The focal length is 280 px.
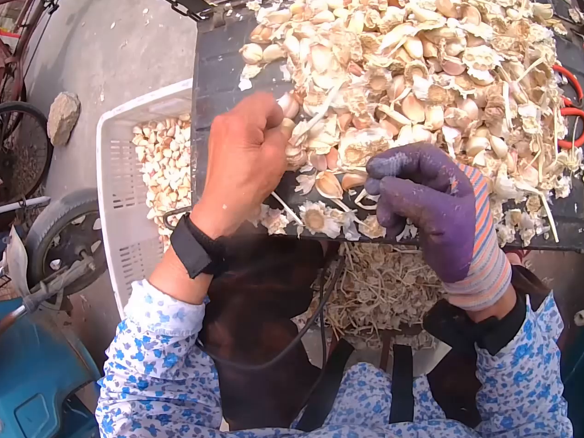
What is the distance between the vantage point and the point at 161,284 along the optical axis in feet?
0.71

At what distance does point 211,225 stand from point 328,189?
4.73 inches

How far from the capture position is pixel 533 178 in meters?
0.21

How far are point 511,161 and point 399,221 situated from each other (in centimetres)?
14.8

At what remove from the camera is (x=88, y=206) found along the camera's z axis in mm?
678

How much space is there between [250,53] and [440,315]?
0.34 m

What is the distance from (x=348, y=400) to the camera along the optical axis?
318mm

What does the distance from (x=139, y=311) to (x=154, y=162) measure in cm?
51.7

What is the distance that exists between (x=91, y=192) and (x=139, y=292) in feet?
2.12

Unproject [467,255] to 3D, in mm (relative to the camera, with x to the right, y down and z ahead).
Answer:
(115, 24, 160)

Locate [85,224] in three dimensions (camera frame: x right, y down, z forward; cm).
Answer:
(-66.9, 1.6, 74.2)

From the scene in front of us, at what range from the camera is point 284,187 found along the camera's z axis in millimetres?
304

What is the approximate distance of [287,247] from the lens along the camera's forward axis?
498 mm

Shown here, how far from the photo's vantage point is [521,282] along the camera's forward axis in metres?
0.28

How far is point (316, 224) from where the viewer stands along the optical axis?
0.975ft

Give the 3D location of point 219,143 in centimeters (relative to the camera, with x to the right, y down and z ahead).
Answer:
(-5.7, -6.0, 21.5)

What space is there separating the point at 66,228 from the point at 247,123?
2.588 feet

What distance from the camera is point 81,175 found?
3.189 feet
